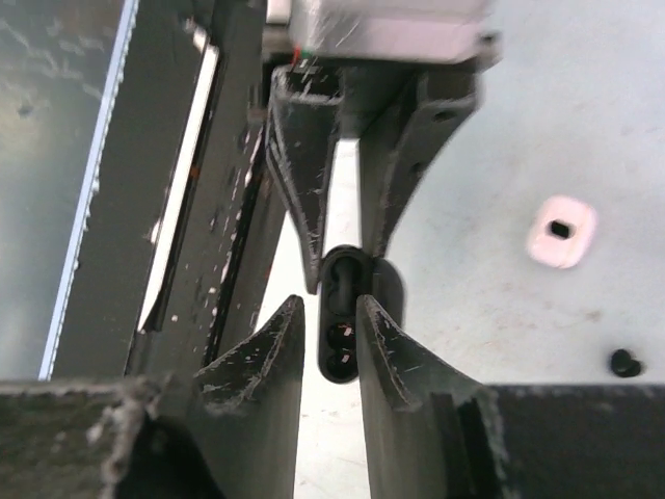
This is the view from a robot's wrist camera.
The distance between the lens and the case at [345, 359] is 212 millimetres.
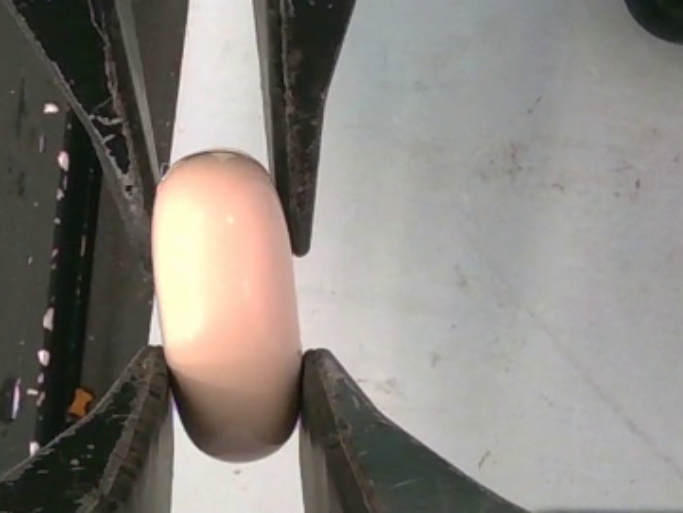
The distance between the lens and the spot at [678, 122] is 257 millimetres.
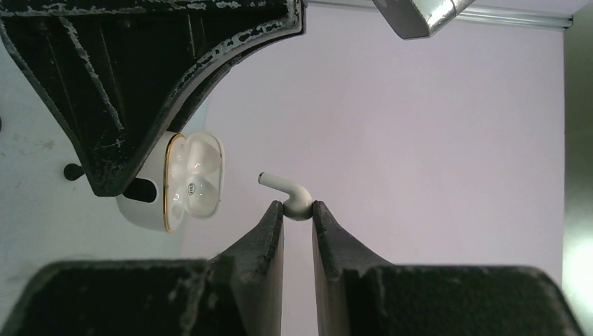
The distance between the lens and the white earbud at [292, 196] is 144 millimetres.
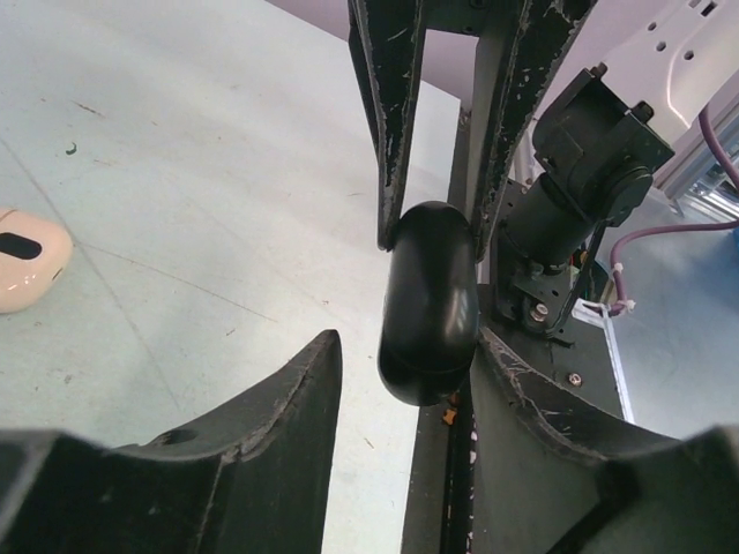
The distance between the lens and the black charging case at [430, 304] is 122 millimetres.
